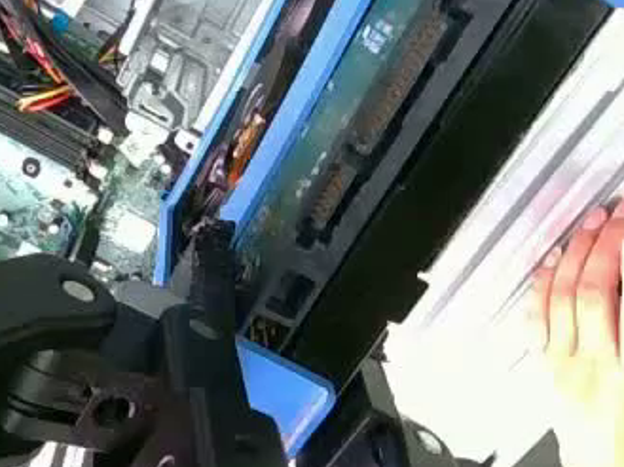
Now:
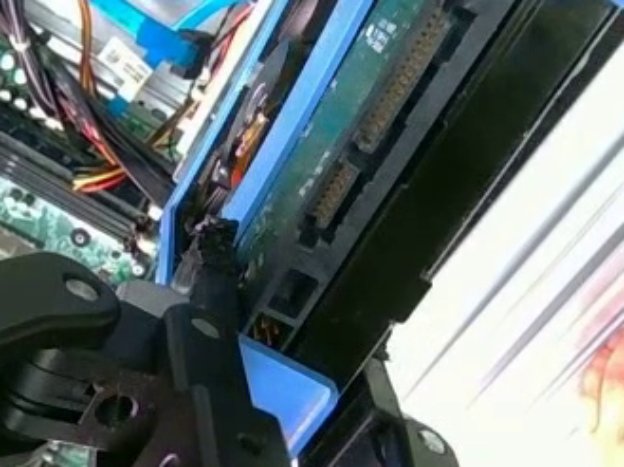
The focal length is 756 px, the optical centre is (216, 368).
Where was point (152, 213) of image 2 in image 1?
[102, 136]
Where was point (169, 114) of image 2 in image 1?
[113, 32]
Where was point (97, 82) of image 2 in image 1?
[40, 3]
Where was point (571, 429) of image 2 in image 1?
[526, 348]
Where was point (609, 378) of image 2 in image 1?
[560, 292]
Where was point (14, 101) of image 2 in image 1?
out of view
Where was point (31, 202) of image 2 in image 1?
out of view
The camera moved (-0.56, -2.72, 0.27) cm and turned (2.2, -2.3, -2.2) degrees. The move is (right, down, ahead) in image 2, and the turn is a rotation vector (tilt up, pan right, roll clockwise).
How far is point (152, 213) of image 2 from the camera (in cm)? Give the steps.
Match in image 1: (102, 136)
Lens distortion: small
With the camera's turn undone = (102, 136) rotated by (-2.2, 2.3, 2.2) degrees = (142, 165)
Disparity in y = 165 - 213 = -48 px
Pixels from centre = 165 - 368 = -203 px
Depth = (focal length · move down - pixels from centre · move ahead) / disparity = (756 · (-2.72) - (-203) · 0.27) / (-48) = (-2056.32 - (-54.81)) / (-48) = -2001.51 / (-48) = 41.7 cm
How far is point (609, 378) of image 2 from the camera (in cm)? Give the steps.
Match in image 1: (560, 292)
Lens distortion: small
With the camera's turn undone = (560, 292) rotated by (-2.2, 2.3, 2.2) degrees = (598, 334)
Disparity in y = 334 - 378 = -44 px
Pixels from centre = 334 - 368 = -34 px
Depth = (focal length · move down - pixels from centre · move ahead) / disparity = (756 · (-2.72) - (-34) · 0.27) / (-44) = (-2056.32 - (-9.18)) / (-44) = -2047.14 / (-44) = 46.5 cm
